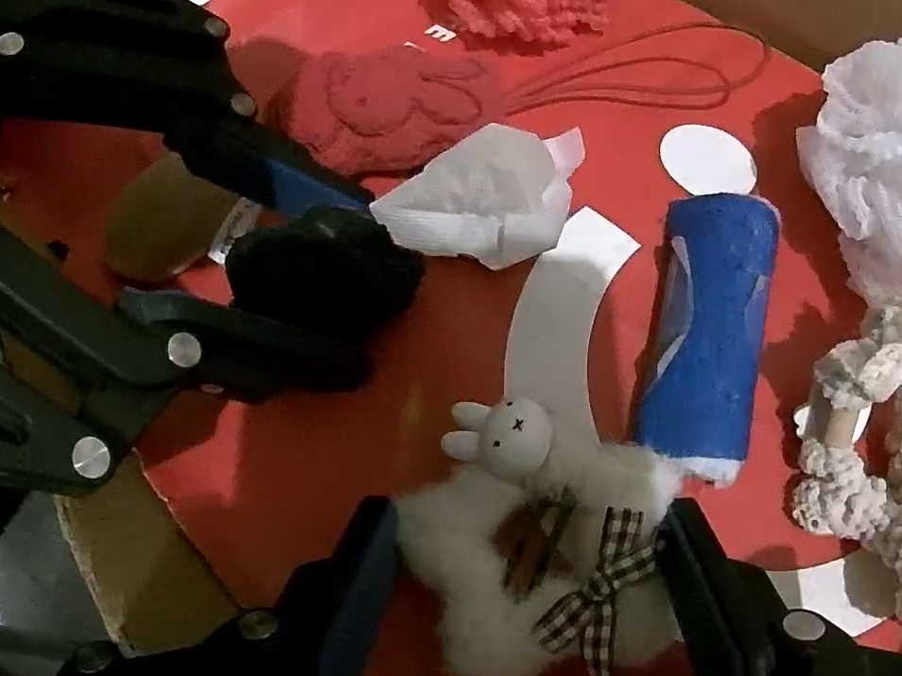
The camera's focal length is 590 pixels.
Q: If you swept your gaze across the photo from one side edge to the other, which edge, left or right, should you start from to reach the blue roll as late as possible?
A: left
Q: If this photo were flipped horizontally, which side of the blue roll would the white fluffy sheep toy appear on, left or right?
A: right
